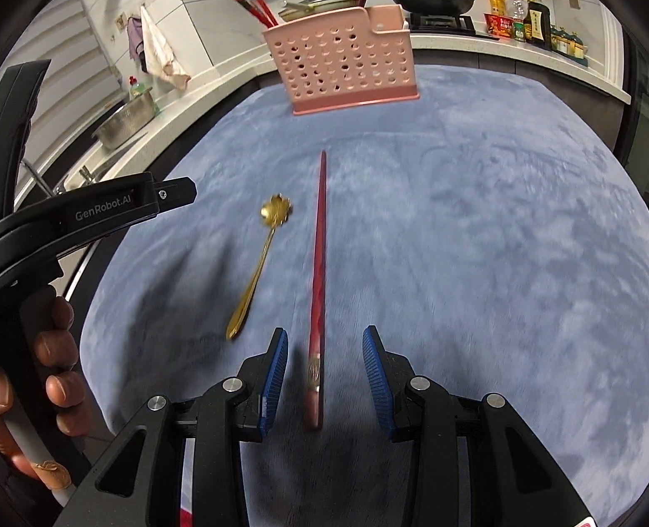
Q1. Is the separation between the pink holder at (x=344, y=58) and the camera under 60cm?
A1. Yes.

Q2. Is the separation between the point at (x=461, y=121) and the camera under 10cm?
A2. No.

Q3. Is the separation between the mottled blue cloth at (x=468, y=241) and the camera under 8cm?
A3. No.

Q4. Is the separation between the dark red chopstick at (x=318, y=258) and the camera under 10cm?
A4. No.

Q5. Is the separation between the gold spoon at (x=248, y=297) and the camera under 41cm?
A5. Yes.

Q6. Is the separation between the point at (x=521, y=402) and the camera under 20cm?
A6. Yes.

